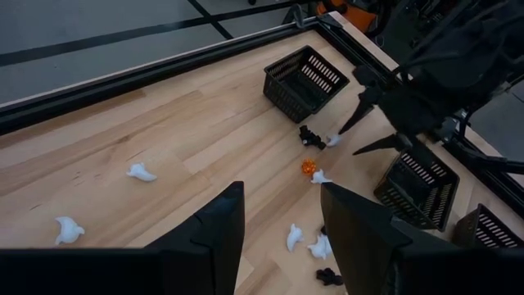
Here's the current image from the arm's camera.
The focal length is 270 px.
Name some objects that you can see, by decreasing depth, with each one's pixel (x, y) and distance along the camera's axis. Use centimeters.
1. black plastic basket: [303, 82]; 54.3 cm
2. black plastic basket: [422, 196]; 49.9 cm
3. black plastic basket: [480, 228]; 48.1 cm
4. orange pumpkin figurine: [309, 167]; 42.4 cm
5. white ghost figurine: [322, 248]; 35.8 cm
6. white ghost figurine: [295, 235]; 35.1 cm
7. white ghost figurine: [138, 170]; 31.4 cm
8. white ghost figurine: [70, 231]; 25.8 cm

